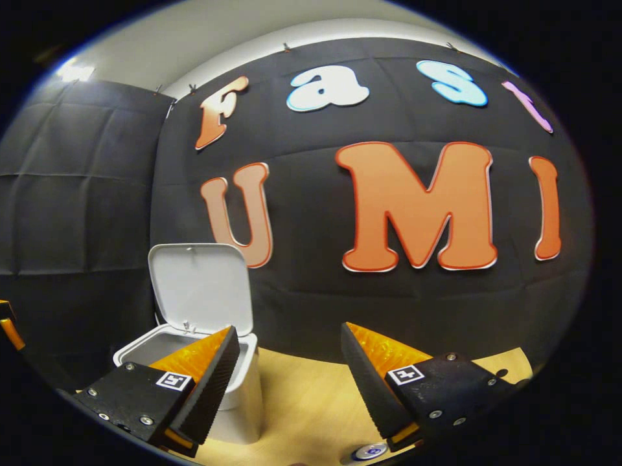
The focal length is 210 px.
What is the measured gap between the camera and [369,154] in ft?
1.299

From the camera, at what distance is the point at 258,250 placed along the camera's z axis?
0.510m

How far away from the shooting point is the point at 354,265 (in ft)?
1.382

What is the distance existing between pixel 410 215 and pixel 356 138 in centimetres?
22.0

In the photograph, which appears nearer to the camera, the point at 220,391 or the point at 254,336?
the point at 220,391

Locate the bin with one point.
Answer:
(238,395)

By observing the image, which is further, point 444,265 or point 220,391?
point 444,265

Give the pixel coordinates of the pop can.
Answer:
[368, 451]

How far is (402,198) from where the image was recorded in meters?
0.375

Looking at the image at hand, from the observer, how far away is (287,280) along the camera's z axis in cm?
48.7

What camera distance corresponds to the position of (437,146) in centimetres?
34.1

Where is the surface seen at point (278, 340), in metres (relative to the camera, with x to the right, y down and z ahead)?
(-0.084, 0.361, 0.530)

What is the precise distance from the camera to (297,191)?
1.520 feet

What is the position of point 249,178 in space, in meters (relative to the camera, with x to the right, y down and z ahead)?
(-0.152, -0.158, 0.487)

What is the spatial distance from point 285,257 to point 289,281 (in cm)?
6.6

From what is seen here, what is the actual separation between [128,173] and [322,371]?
41.35 inches

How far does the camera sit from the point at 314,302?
467 millimetres

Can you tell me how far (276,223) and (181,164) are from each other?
18.48 inches
